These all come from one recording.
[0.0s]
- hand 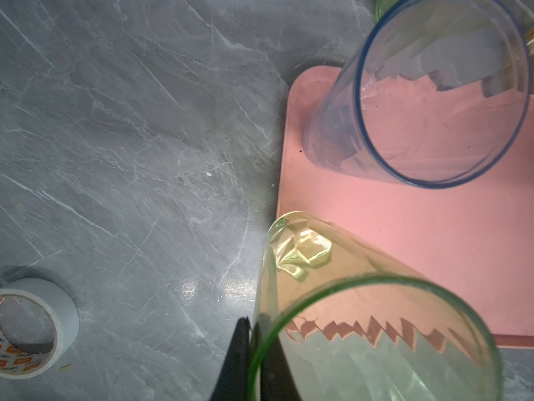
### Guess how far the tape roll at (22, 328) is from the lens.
Approx. 9.2 in.

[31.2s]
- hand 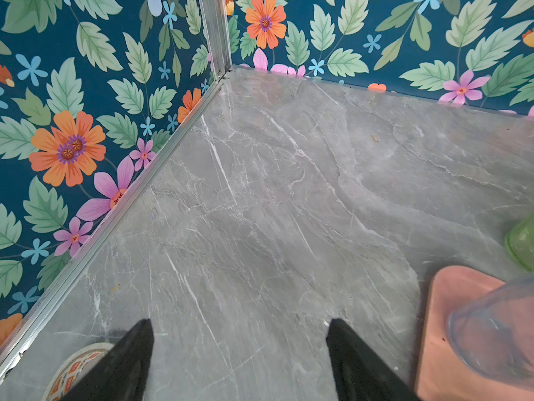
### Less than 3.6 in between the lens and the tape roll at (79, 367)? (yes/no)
No.

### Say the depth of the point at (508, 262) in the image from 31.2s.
Approx. 11.4 in.

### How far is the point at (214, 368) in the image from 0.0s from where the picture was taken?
Approx. 10.3 in.

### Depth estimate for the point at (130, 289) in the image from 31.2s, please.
Approx. 10.4 in.

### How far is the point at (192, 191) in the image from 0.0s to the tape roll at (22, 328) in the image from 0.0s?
Approx. 9.3 in.

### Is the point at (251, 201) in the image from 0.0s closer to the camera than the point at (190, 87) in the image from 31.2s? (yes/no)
Yes.

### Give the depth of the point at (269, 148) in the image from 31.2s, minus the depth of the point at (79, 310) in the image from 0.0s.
5.7 in.

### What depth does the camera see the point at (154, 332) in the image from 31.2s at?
Approx. 9.4 in.

